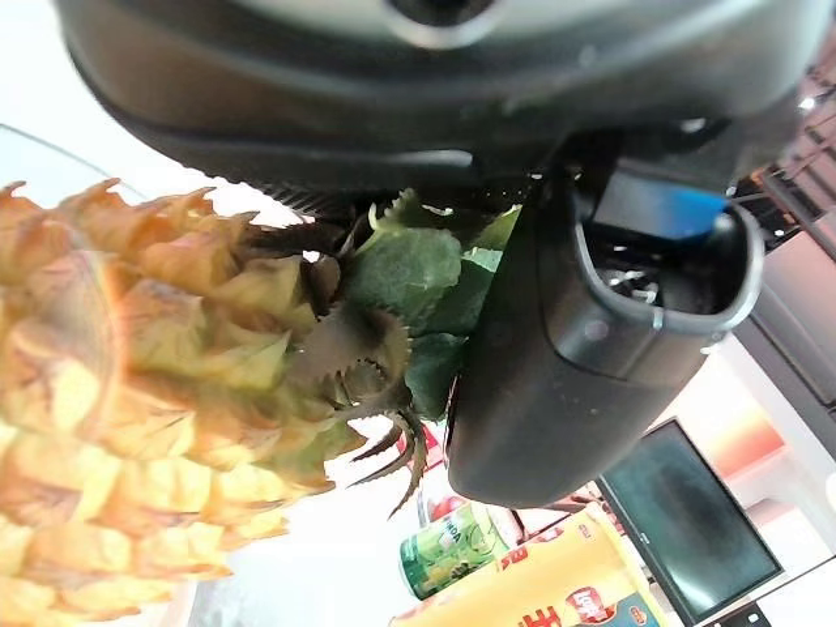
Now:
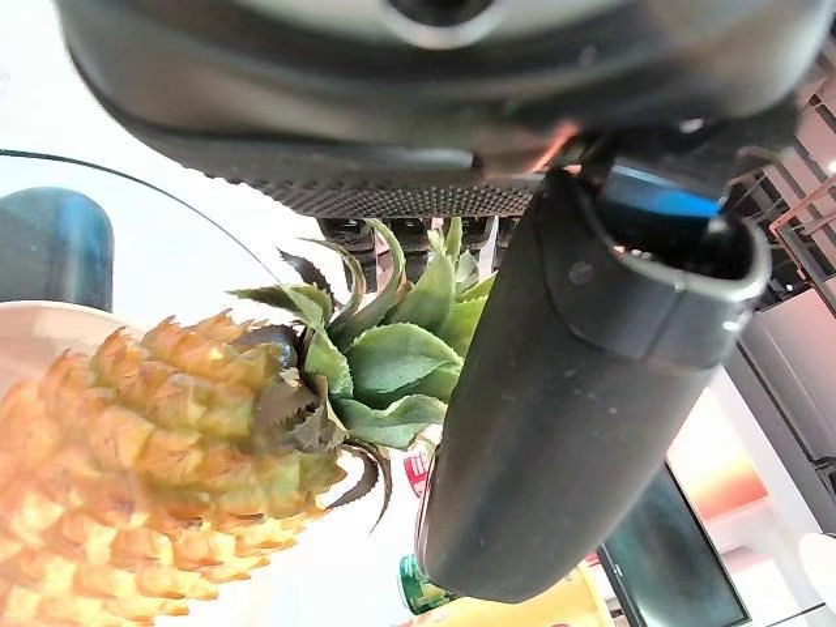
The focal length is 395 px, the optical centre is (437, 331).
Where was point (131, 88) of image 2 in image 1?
on the gripper
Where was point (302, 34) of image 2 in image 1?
on the gripper
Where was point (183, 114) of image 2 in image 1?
on the gripper
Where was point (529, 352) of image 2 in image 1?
on the gripper
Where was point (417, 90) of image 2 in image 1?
on the gripper
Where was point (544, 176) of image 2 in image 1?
on the gripper
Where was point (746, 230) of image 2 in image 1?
on the gripper
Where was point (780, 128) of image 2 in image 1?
on the gripper
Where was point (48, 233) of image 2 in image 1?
out of view
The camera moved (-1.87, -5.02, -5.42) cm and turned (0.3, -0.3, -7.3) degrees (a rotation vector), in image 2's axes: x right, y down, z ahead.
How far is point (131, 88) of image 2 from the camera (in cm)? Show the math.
Match in image 1: it moves with the camera, so can't triangulate
Depth by eye ≈ 4.3 cm
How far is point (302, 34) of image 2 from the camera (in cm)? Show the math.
Match in image 1: it moves with the camera, so can't triangulate
Depth by eye ≈ 4.0 cm
